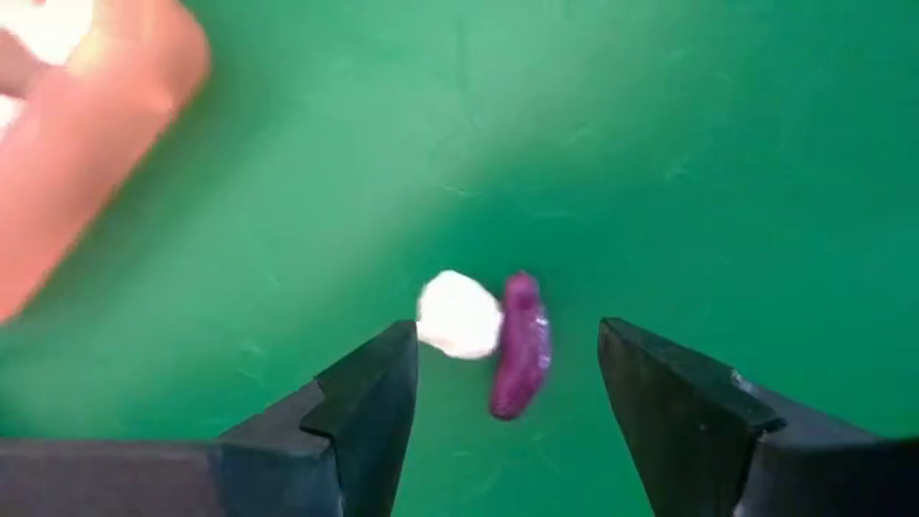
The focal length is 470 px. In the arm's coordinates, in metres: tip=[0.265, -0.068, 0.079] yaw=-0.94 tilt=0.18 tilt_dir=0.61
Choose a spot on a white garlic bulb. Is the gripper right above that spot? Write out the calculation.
White garlic bulb: pixel (460, 315)
Going straight down, the gripper lands at: (487, 274)
Error right in the picture ≈ -0.011 m
Error up in the picture ≈ -0.010 m
Picture right, in the arm's axes = (cos(yaw), sin(yaw)) = (cos(-0.94), sin(-0.94)) = (0.590, -0.808)
Picture up, in the arm's axes = (-sin(yaw), cos(yaw)) = (0.808, 0.590)
Move = error right × picture right + error up × picture up = -0.011 × (0.590, -0.808) + (-0.010) × (0.808, 0.590) = (-0.015, 0.003) m
Goal = tip + move = (0.265, -0.068) + (-0.015, 0.003) = (0.250, -0.065) m
Distance to move = √((-0.015)² + 0.003²) = 0.015 m
Lined up (within 0.02 m)? 0.015 < 0.02, so yes
